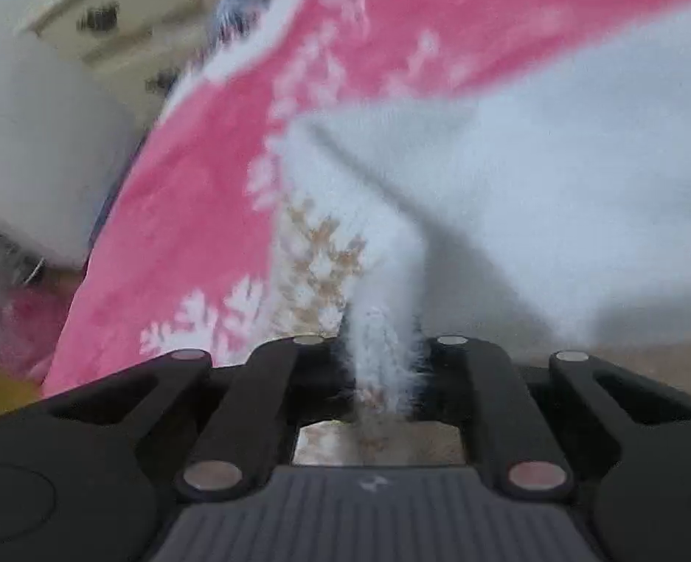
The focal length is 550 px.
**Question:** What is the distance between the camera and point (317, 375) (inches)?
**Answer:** The depth is 3.9in.

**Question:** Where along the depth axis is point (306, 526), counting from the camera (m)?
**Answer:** Its depth is about 0.058m.

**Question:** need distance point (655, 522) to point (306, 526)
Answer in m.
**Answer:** I get 0.040m.

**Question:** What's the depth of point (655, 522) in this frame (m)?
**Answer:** It's 0.052m away.

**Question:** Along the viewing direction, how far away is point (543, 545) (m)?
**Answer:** Somewhere near 0.053m.

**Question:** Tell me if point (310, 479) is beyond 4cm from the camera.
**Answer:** Yep.

